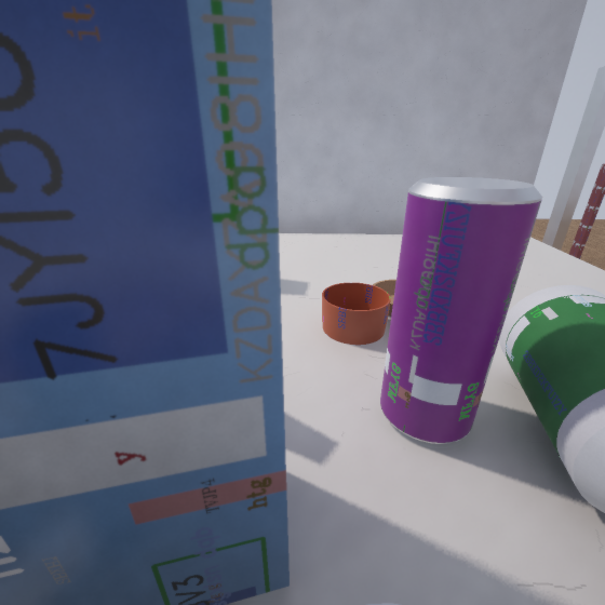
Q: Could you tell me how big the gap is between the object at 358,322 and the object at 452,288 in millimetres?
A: Roughly 51 millimetres.
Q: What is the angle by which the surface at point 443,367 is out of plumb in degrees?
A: Roughly 0 degrees.
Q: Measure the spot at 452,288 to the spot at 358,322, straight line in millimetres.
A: Roughly 123 millimetres.
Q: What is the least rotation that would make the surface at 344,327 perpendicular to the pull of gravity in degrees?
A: Roughly 87 degrees.
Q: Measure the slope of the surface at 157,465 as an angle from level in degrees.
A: Roughly 90 degrees.
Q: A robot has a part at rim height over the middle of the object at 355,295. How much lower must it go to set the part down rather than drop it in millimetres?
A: Roughly 27 millimetres.
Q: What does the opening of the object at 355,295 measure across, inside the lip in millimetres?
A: Roughly 55 millimetres.
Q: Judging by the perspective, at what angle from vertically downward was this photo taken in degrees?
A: Roughly 64 degrees.
